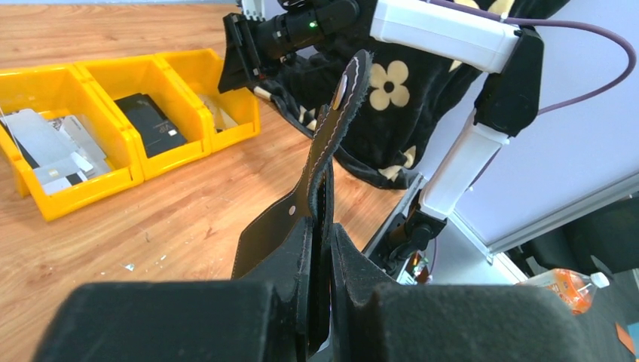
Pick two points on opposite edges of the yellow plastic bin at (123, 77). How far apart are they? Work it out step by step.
Physical span ≈ 18.5 cm
Opposite edges: (122, 58), (186, 163)
Span in pixels = √((186 − 122)² + (163 − 58)²) = 123 px
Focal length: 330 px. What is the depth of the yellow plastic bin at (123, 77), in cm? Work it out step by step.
Distance = focal length × physical span ÷ span in pixels = 330 × 18.5 ÷ 123 = 49.6 cm
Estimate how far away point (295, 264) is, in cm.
9.3
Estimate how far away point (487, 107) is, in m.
0.429
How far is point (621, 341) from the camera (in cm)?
294.6
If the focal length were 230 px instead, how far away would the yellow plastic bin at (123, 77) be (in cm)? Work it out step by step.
Distance = focal length × physical span ÷ span in pixels = 230 × 18.5 ÷ 123 = 34.6 cm
